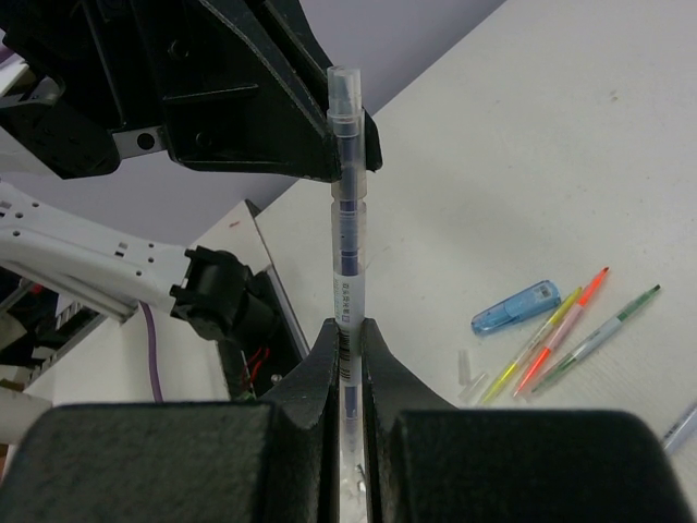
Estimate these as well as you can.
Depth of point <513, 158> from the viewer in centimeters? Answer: 51.0 centimetres
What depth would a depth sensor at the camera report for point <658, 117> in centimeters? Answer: 43.9 centimetres
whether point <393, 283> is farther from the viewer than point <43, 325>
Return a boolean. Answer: false
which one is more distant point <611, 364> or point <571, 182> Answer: point <571, 182>
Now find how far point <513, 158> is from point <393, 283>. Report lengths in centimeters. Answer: 20.8 centimetres
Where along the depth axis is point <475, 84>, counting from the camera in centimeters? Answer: 61.7 centimetres
